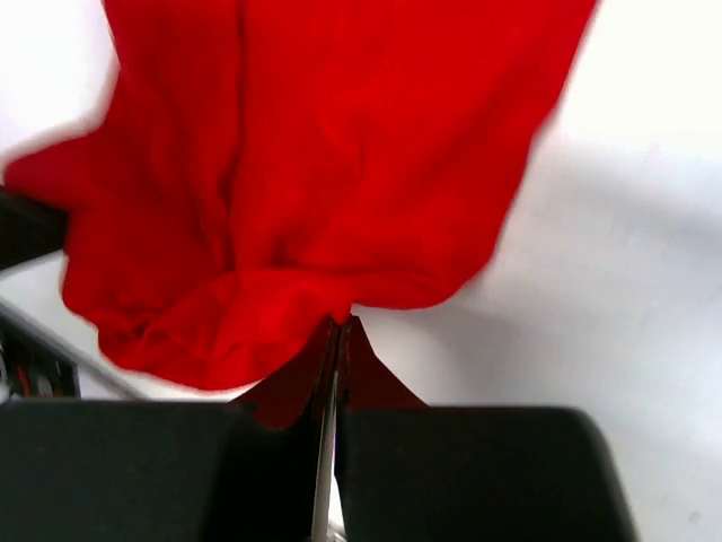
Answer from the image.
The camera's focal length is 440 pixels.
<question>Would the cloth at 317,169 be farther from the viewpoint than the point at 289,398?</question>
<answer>Yes</answer>
